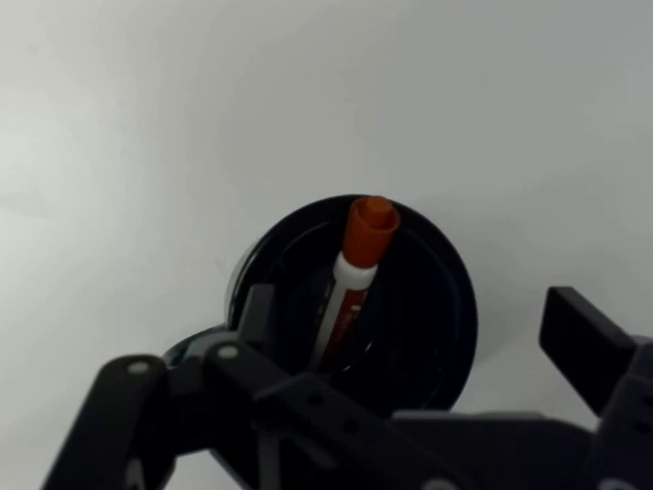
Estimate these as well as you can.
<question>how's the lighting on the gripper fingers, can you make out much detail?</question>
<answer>Not much, the fingers are dark and a bit blurry against the bright surface.</answer>
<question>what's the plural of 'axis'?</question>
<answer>The plural of 'axis' is 'axes'.</answer>
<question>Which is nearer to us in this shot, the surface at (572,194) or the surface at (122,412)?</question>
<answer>The surface at (122,412)</answer>
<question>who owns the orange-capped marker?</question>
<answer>can't tell from the photo</answer>
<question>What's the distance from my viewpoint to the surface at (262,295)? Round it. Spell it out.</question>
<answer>Fifteen centimetres</answer>
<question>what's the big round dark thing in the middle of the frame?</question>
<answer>a cup or mug</answer>
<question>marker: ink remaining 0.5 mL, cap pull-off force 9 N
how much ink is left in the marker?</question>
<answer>0.5 mL</answer>
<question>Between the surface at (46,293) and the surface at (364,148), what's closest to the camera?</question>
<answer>The surface at (46,293)</answer>
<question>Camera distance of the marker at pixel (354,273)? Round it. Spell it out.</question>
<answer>Twenty centimetres</answer>
